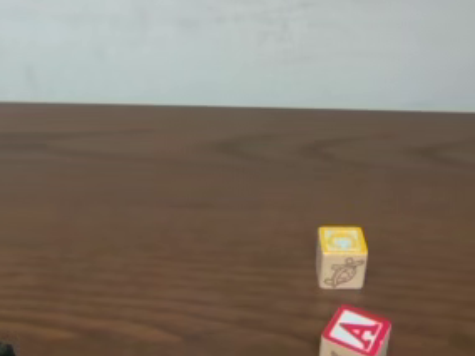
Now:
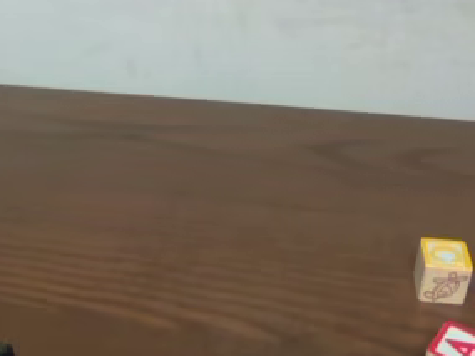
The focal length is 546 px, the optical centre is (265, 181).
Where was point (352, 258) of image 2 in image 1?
[255, 252]
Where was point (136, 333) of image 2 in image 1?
[33, 348]
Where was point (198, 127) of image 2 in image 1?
[102, 133]
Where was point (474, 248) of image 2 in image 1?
[369, 232]
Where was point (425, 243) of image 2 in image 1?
[323, 231]
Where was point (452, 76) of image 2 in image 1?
[352, 67]
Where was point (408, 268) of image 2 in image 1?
[310, 257]
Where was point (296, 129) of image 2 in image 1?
[203, 128]
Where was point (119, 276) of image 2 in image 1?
[16, 291]
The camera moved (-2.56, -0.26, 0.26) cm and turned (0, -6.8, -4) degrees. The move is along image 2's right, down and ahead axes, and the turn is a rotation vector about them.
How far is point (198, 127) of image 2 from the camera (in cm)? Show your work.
Match in image 1: (102, 133)
Lens distortion: small
Without the rotation = (102, 133) rotated by (0, 6.8, 4) degrees = (174, 126)
Parallax in x = 174 - 198 = -24 px
Pixels from centre = 174 - 265 = -91 px
Depth = (focal length * move right - pixels from centre * move ahead) / parallax = (546 * (-2.56) - (-91) * 0.26) / (-24) = (-1397.76 - (-23.66)) / (-24) = -1374.1 / (-24) = 57.3 cm
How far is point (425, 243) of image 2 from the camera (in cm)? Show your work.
Match in image 1: (323, 231)
Lens distortion: small
Without the rotation = (323, 231) rotated by (0, 6.8, 4) degrees = (386, 238)
Parallax in x = 386 - 425 = -39 px
Pixels from centre = 386 - 265 = 121 px
Depth = (focal length * move right - pixels from centre * move ahead) / parallax = (546 * (-2.56) - 121 * 0.26) / (-39) = (-1397.76 - 31.46) / (-39) = -1429.22 / (-39) = 36.6 cm
